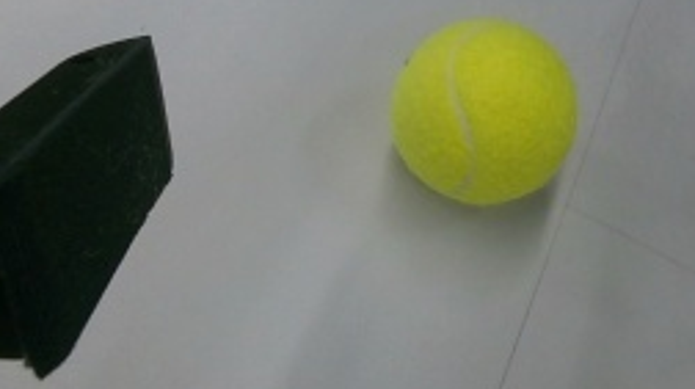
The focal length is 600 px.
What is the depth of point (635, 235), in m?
0.241
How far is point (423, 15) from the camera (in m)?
0.285
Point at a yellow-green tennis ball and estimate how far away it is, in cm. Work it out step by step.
Location: (484, 95)
Edges: (393, 111), (575, 111)
Size in pixels = 575 - 393 = 182 px
Physical size ~ 6.1 cm
Depth = focal length * physical size / size in pixels = 600 * 6.1 / 182 = 20.1 cm
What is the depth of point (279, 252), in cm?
21.5
